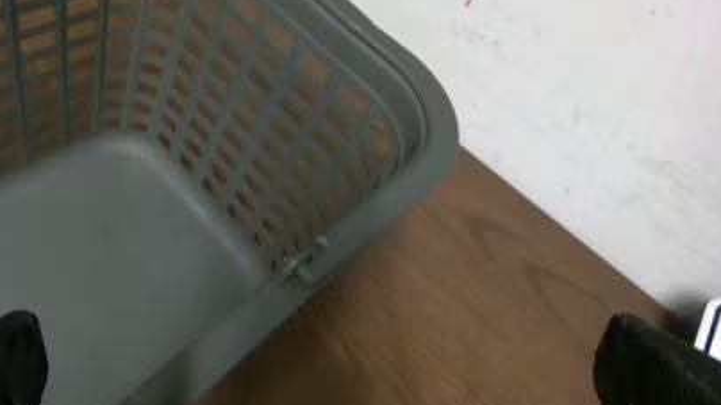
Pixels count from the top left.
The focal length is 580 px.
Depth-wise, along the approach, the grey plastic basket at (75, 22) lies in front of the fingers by 14 in.
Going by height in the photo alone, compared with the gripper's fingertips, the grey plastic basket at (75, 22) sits higher.
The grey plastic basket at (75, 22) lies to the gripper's left.
